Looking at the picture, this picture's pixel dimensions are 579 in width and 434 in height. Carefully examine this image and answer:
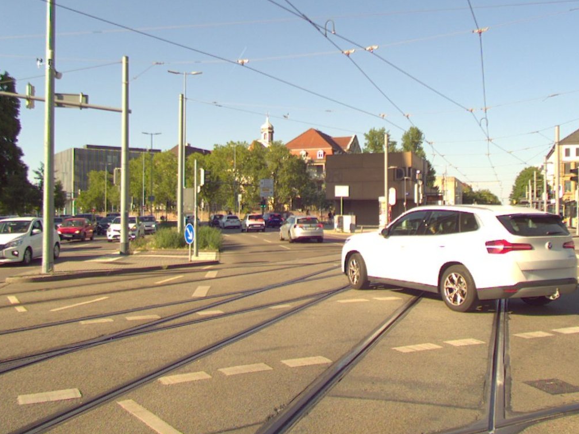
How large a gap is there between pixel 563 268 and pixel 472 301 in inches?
52.9

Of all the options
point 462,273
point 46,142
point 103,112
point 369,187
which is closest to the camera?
point 462,273

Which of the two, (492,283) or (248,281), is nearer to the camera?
(492,283)

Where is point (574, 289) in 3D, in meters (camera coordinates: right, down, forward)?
(3.90, 0.96, 7.93)

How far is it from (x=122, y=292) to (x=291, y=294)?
3518 millimetres

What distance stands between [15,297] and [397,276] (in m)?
7.39

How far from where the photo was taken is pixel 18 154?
197 ft

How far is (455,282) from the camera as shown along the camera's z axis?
8947 millimetres

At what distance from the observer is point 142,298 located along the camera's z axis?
10.9 m

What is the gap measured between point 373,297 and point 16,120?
58.4 metres

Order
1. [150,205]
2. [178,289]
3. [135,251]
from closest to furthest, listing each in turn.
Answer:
[178,289], [135,251], [150,205]

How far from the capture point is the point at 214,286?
1295cm

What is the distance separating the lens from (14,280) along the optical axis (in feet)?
48.4

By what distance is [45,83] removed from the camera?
13.7 meters

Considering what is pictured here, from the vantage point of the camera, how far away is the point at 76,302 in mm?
10644

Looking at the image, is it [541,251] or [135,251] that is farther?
[135,251]

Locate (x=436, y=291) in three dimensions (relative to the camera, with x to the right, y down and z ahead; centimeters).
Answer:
(237, 117, 932)

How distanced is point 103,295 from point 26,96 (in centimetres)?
1260

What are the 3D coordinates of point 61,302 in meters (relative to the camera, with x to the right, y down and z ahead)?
(-4.20, 1.53, 10.53)

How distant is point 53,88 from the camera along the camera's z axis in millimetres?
13858

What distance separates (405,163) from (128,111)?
41193 millimetres

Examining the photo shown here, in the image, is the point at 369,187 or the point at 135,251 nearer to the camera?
the point at 135,251

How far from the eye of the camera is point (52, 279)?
42.9ft
